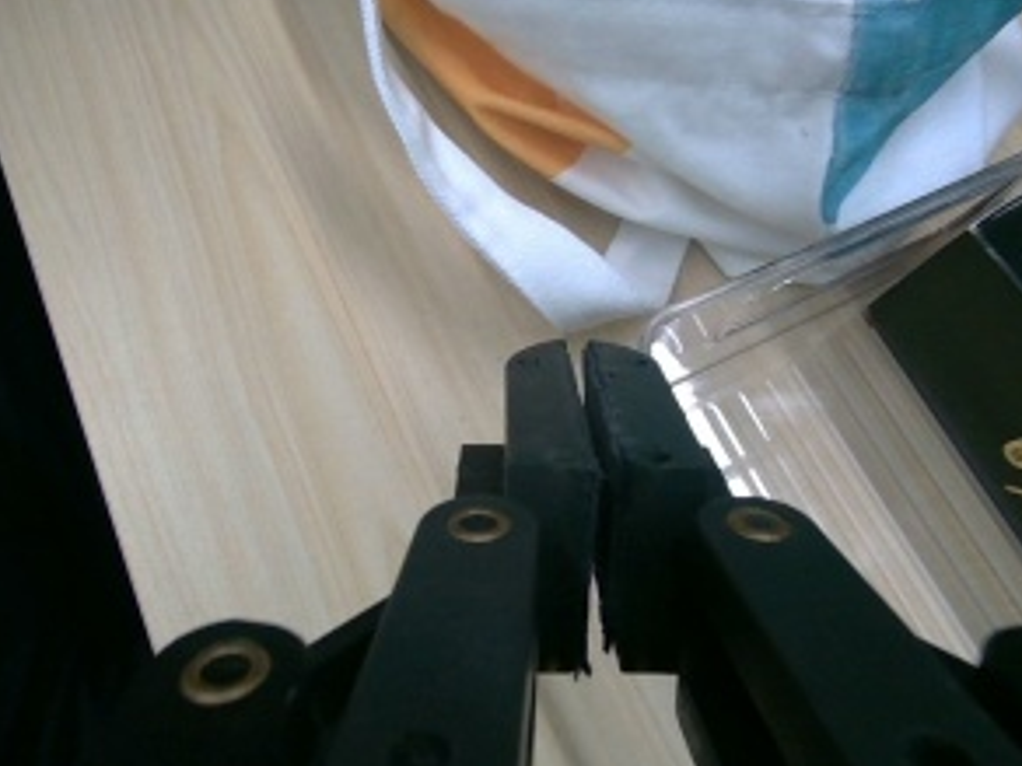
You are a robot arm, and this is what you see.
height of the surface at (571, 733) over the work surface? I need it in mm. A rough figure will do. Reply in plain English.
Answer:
Relative to the work surface, the height of the surface at (571, 733) is 0 millimetres.
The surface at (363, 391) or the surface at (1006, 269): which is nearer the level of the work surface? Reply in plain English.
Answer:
The one that's lower is the surface at (363, 391).
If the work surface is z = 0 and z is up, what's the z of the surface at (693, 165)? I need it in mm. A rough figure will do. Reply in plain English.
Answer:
The surface at (693, 165) is 49 millimetres above the work surface.
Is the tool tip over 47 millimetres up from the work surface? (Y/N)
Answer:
Y.
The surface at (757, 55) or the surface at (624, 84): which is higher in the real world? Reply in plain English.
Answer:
Of the surface at (757, 55) and the surface at (624, 84), the surface at (757, 55) is higher.
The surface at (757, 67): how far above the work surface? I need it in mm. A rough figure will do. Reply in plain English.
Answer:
The surface at (757, 67) is 77 millimetres above the work surface.
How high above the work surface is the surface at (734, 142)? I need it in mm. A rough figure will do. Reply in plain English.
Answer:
The surface at (734, 142) is 59 millimetres above the work surface.
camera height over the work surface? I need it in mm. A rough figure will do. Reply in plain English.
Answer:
The lens's height over the work surface is 212 millimetres.
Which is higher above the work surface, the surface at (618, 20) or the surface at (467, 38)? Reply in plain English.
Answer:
Of the surface at (618, 20) and the surface at (467, 38), the surface at (618, 20) is higher.
